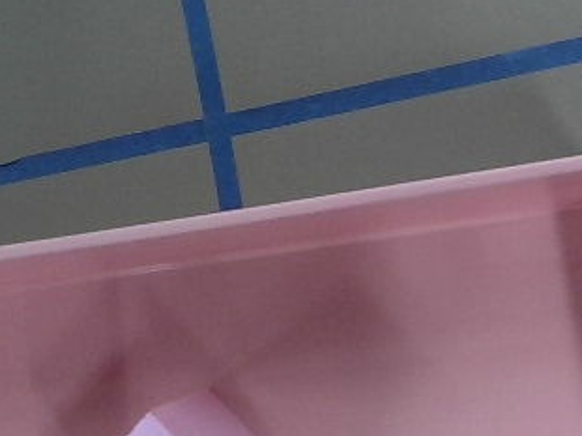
Estimate how far the surface at (120, 169) lies from the surface at (384, 296) in the physical scene. Measure in metres.

0.126 m

Say how far the surface at (107, 427) is from the surface at (405, 21). Measure in metres.

0.206 m

Depth of the surface at (384, 296) from the viewer? Measure in metres.

0.345 m

Please verify whether the lens is less than 0.27 m from the surface at (463, 159). Reply YES or NO.

NO

